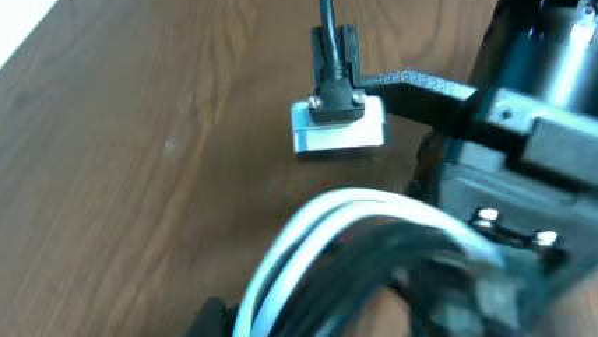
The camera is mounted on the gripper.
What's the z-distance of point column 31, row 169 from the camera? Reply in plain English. The z-distance from the camera to point column 31, row 169 is 0.465 m.
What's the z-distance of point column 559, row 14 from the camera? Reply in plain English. The z-distance from the camera to point column 559, row 14 is 0.183 m.
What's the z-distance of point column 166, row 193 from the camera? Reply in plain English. The z-distance from the camera to point column 166, row 193 is 0.419 m.
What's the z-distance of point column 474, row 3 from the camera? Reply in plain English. The z-distance from the camera to point column 474, row 3 is 0.534 m.
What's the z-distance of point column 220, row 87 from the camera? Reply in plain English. The z-distance from the camera to point column 220, row 87 is 0.506 m.
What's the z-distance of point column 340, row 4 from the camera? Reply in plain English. The z-distance from the camera to point column 340, row 4 is 0.572 m.
